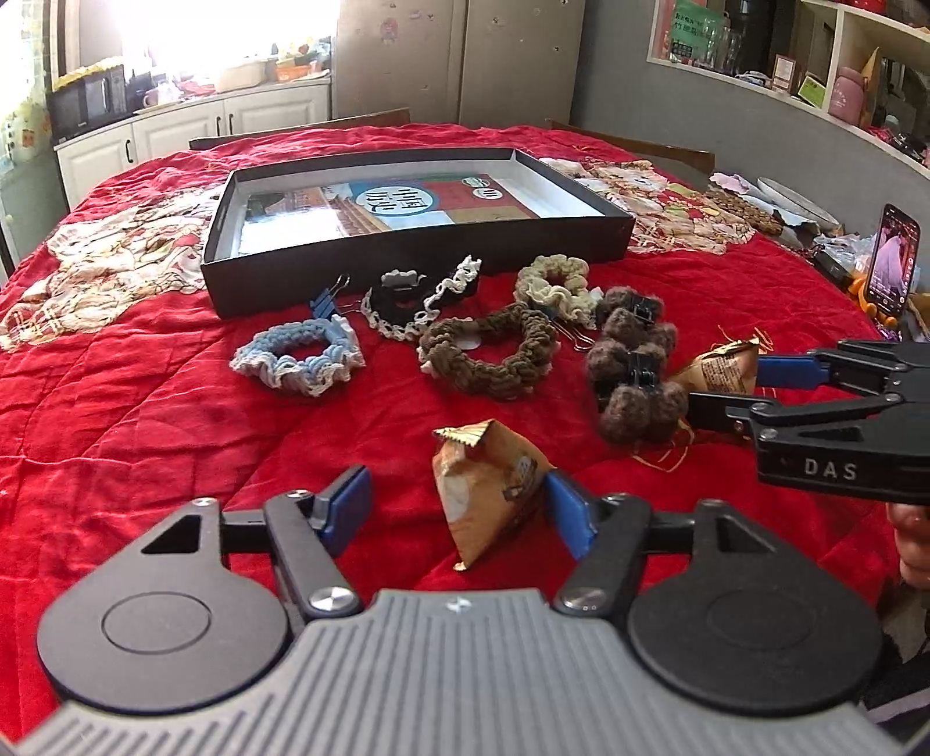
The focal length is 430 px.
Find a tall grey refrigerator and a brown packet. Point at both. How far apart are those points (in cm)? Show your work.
Tall grey refrigerator: pixel (499, 64), depth ~ 129.5 cm
Brown packet: pixel (489, 473), depth ~ 13.6 cm
Difference in the image plane ~ 115.8 cm
Depth difference = 129.5 - 13.6 = 115.9 cm
Total distance = sqrt(difference in the image plane**2 + depth difference**2) = sqrt(115.8**2 + 115.9**2) = 163.8 cm
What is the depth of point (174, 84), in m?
1.312
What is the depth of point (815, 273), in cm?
39.7
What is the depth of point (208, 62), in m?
1.472
